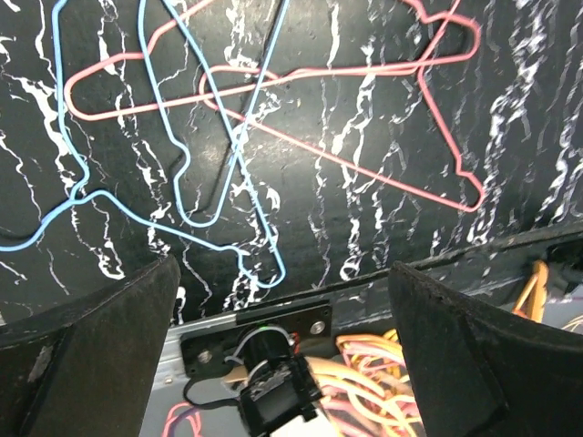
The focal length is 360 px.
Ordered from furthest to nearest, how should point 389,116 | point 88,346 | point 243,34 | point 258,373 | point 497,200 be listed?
point 497,200
point 389,116
point 258,373
point 243,34
point 88,346

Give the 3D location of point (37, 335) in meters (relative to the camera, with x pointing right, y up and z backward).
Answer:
(-0.049, -0.023, -0.070)

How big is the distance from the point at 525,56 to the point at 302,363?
43.0 cm

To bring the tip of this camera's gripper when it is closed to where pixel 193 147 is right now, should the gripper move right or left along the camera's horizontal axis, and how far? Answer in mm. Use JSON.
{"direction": "left", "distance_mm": 83}

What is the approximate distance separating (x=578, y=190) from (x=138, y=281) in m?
0.682

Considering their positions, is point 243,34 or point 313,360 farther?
point 313,360

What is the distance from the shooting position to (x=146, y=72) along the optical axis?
0.958 ft

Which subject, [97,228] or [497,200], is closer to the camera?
[97,228]

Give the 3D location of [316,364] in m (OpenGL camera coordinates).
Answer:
(0.043, -0.196, -0.485)

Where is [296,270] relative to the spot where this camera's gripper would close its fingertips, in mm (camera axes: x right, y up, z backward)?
(16, -42, -286)

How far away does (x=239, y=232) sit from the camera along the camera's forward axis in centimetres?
38.6

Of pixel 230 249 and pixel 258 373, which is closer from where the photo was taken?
pixel 258 373

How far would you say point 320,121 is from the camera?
0.362 m

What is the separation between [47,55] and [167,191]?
0.139 metres

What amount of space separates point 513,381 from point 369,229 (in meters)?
0.386

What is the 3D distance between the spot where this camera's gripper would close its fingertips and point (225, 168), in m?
0.220

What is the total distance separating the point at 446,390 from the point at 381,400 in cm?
48.9

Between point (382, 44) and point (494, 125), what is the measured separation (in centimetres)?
19.8

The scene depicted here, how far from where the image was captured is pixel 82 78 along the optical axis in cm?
27.9

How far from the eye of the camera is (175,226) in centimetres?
35.8

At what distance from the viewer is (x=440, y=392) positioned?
0.097 metres

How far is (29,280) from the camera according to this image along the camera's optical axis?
333 millimetres

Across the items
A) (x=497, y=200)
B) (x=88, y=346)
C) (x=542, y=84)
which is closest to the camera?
(x=88, y=346)

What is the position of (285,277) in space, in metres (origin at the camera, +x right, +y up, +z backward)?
(0.001, -0.068, -0.434)

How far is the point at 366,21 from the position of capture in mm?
335

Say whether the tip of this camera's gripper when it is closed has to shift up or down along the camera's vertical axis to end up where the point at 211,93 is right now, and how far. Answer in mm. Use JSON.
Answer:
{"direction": "up", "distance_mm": 130}

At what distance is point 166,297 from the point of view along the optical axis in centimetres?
13.5
